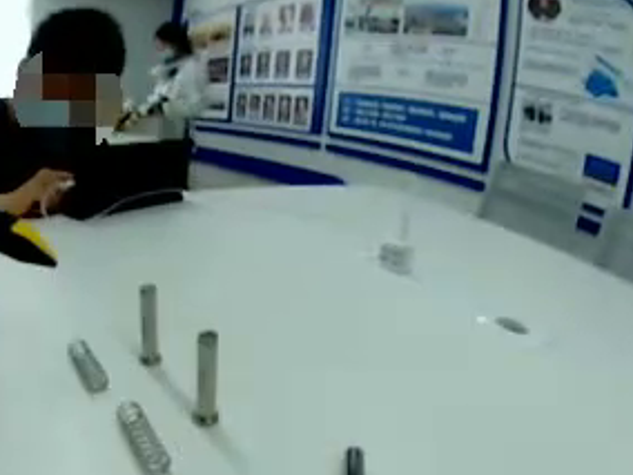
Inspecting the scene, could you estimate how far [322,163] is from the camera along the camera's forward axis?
3.165 m

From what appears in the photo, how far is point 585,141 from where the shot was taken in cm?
186.5

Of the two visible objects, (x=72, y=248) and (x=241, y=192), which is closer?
(x=72, y=248)

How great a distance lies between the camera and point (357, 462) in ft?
0.743

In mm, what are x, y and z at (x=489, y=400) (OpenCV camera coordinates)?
(135, 117, 327)

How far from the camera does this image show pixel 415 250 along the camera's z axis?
0.705 metres

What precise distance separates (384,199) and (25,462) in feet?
3.307

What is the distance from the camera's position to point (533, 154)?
2.079m

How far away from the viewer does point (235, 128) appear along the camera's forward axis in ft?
12.660

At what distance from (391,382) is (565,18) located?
2.208 meters

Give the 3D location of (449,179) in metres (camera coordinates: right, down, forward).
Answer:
(0.710, -0.333, 2.466)

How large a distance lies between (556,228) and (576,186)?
0.204 metres

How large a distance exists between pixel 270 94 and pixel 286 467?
348.2 centimetres

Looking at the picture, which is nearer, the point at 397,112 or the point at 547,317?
the point at 547,317

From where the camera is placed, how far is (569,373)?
1.279ft

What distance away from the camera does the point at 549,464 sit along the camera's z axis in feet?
0.841

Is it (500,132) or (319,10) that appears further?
(319,10)

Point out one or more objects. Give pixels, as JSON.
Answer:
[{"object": "person", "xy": [63, 123]}]
